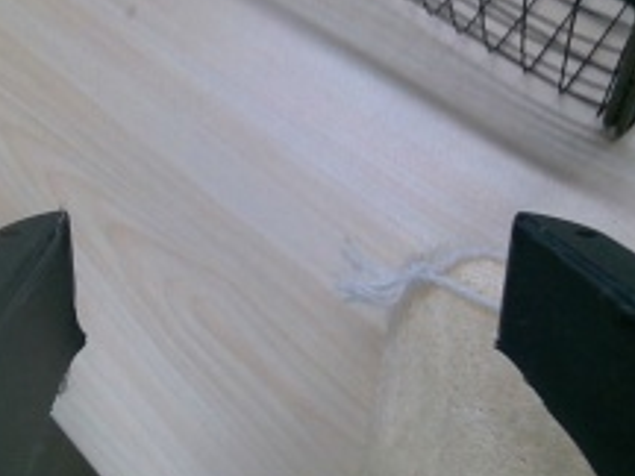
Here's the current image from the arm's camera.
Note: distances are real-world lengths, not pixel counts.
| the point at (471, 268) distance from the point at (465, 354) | 2.7 cm |
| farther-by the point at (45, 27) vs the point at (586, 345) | 20.1 cm |
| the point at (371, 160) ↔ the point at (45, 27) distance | 17.5 cm |
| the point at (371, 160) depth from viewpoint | 22.9 cm |
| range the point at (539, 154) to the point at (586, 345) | 14.2 cm |
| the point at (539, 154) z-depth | 21.6 cm |
